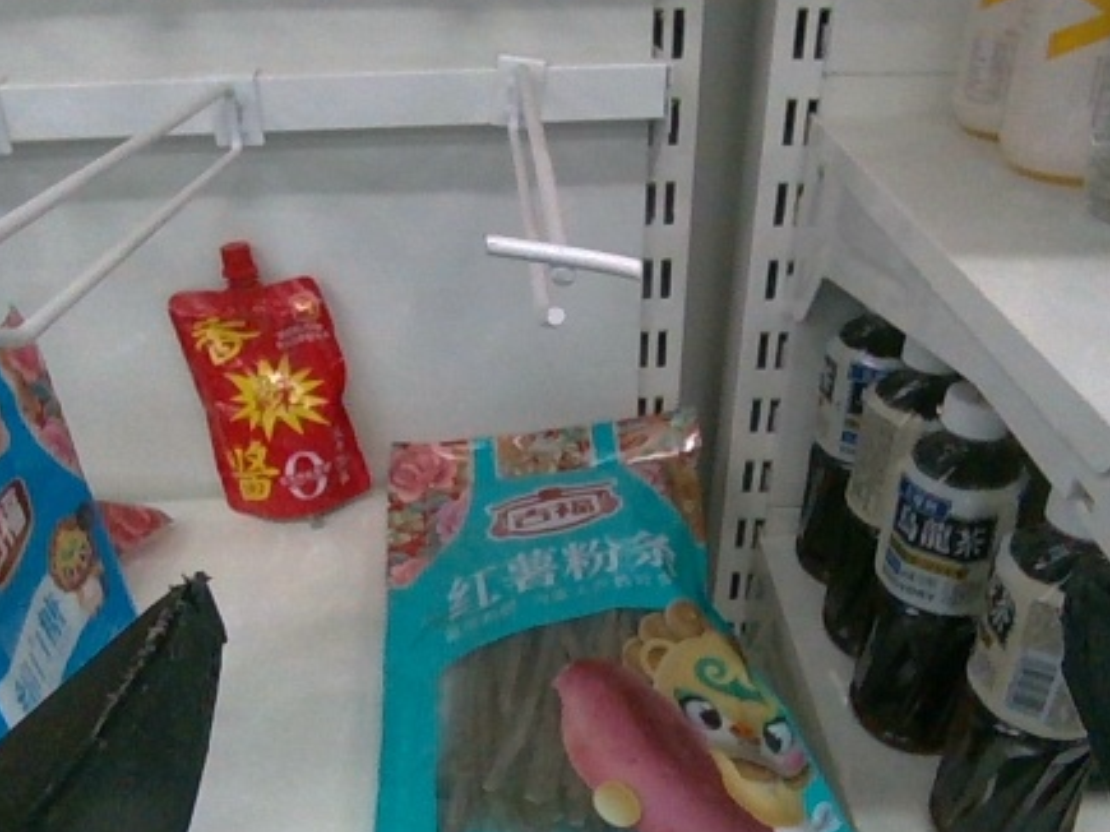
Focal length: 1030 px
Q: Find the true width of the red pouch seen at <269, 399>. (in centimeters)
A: Close to 9.1 cm.
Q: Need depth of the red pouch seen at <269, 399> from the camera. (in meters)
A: I'd estimate 0.625 m.
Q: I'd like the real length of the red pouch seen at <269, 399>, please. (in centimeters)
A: Roughly 17.6 cm at its longest.
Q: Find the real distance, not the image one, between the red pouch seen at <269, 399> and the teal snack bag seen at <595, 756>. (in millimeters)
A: They're about 309 mm apart.
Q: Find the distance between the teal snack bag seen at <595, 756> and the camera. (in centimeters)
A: It's 43.1 cm away.
